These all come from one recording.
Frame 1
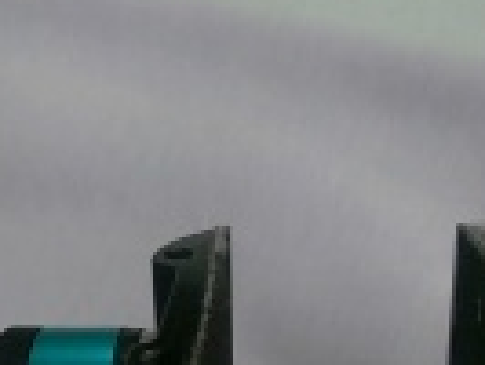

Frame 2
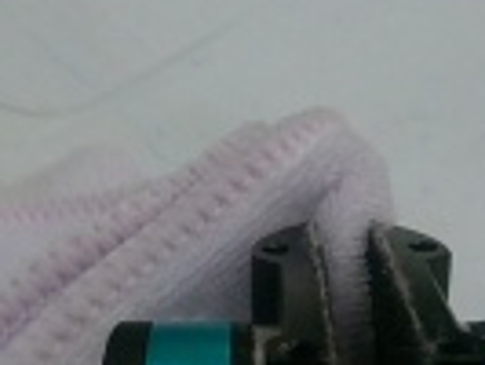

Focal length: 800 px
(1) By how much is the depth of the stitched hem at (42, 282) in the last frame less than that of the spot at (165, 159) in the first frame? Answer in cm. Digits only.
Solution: 7.0
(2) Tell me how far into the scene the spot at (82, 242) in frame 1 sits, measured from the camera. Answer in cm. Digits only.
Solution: 21.2
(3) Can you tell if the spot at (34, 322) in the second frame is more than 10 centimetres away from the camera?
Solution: Yes
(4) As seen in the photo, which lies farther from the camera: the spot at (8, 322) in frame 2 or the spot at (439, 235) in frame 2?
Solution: spot at (439, 235) in frame 2
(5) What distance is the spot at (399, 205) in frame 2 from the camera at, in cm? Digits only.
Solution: 20.0
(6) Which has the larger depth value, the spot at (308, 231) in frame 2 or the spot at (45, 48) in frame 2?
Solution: spot at (45, 48) in frame 2
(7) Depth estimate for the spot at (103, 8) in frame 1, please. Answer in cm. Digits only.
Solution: 27.6
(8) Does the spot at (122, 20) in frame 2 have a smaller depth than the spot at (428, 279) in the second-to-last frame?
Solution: No
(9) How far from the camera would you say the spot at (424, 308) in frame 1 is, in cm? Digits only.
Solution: 18.2
